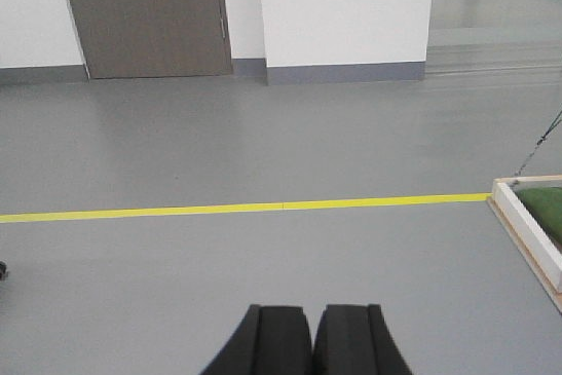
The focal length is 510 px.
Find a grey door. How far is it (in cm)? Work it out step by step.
Pixel: (149, 28)
Edge pixels: (77, 32), (227, 32)
Size in the image = 227 − 77 = 150 px
True size ≈ 91.3 cm
Distance = focal length × true size ÷ size in the image = 510 × 91.3 ÷ 150 = 310.4 cm
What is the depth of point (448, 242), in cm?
164.2
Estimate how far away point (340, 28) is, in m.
2.939
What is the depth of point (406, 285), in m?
1.477
